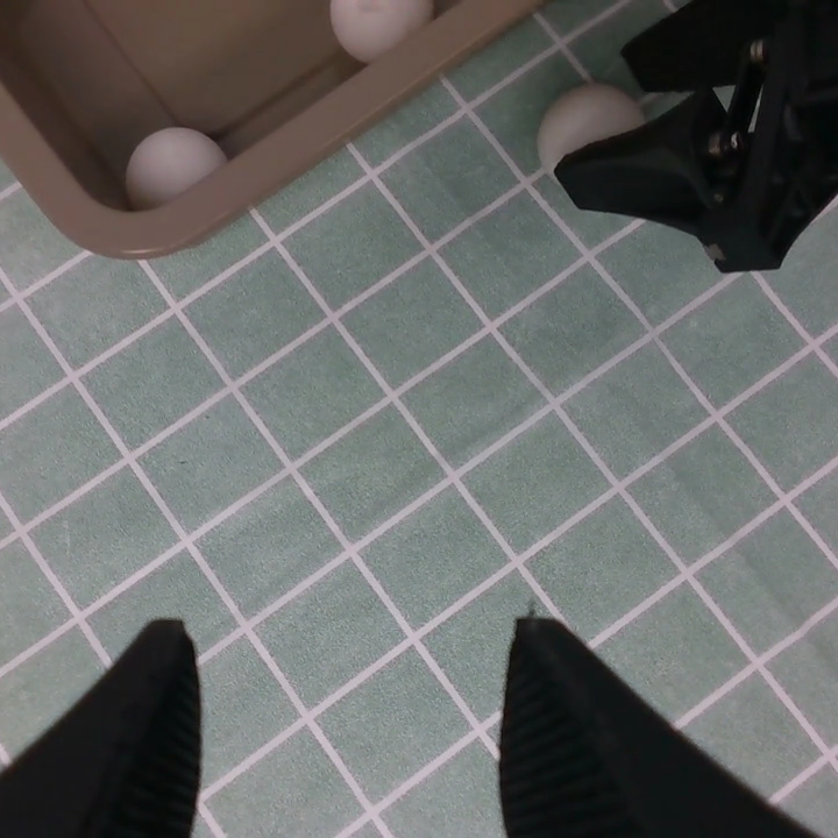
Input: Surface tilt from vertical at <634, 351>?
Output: roughly 90 degrees
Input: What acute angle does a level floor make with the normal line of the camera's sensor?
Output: roughly 77 degrees
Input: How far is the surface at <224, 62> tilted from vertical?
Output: roughly 89 degrees
